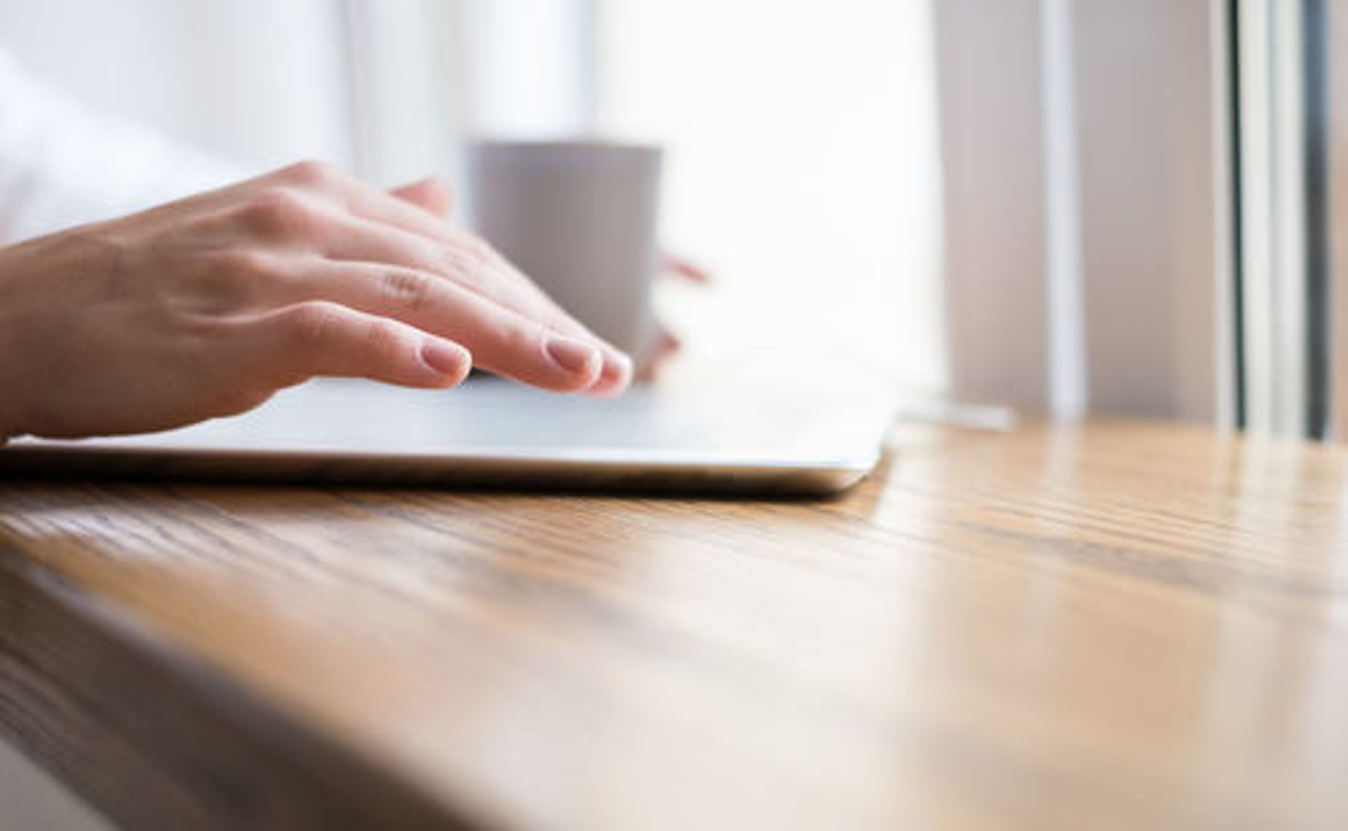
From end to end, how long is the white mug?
0.11 meters
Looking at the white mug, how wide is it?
0.08 meters
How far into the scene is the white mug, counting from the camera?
0.81 meters
